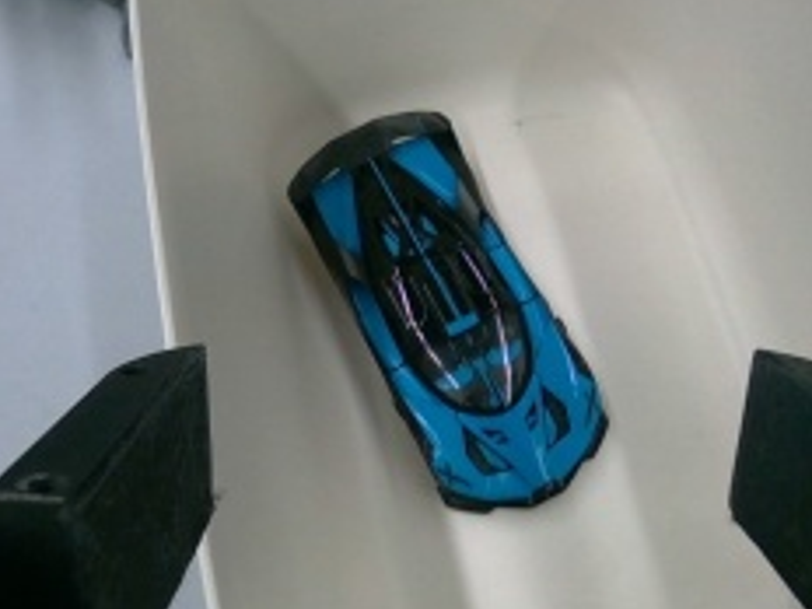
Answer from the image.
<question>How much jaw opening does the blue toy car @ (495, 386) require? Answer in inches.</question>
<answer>The blue toy car @ (495, 386): about 2.4 in.</answer>
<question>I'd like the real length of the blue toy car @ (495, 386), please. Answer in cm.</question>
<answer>14.9 cm.</answer>
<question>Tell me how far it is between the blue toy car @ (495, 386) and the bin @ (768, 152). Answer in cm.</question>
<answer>About 12.6 cm, straight-line.</answer>
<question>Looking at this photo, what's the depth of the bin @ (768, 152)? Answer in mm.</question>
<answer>It's 265 mm away.</answer>
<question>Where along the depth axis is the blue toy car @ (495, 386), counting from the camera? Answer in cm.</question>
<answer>Approximately 26.7 cm.</answer>
